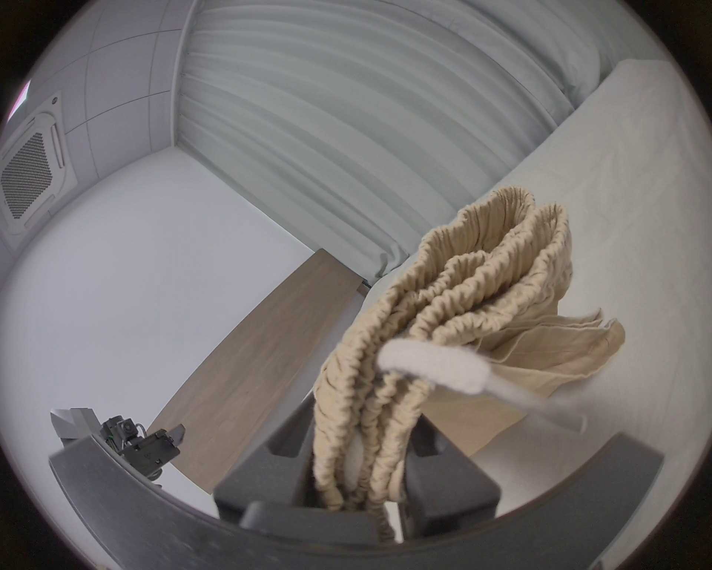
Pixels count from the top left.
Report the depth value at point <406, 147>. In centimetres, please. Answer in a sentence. In this image, the depth of point <406, 147> is roughly 74.1 centimetres.
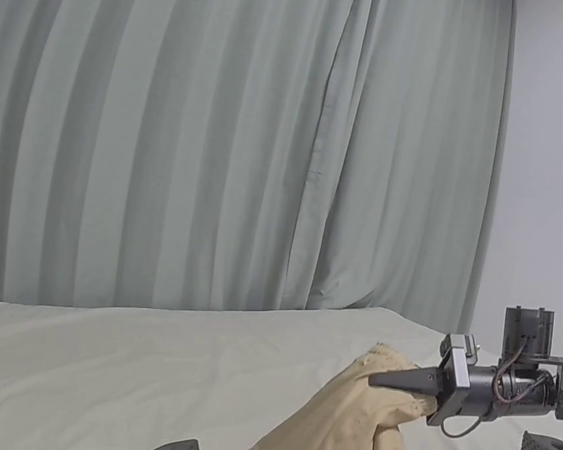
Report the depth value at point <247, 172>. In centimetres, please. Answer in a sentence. In this image, the depth of point <247, 172> is roughly 126.7 centimetres.
